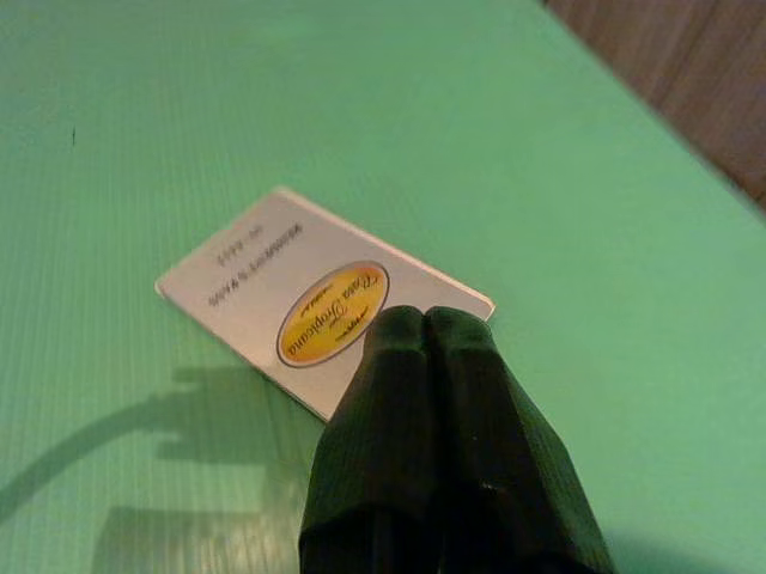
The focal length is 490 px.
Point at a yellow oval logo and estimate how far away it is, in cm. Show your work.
Pixel: (314, 311)
Endpoints: (284, 362), (379, 267)
Span in pixels = √((379 − 284)² + (362 − 267)²) = 134 px
Physical span ≈ 3.7 cm
Depth = focal length × physical span / span in pixels = 490 × 3.7 / 134 = 13.5 cm
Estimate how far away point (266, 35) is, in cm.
21.7
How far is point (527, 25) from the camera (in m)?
0.215
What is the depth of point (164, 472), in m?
0.111
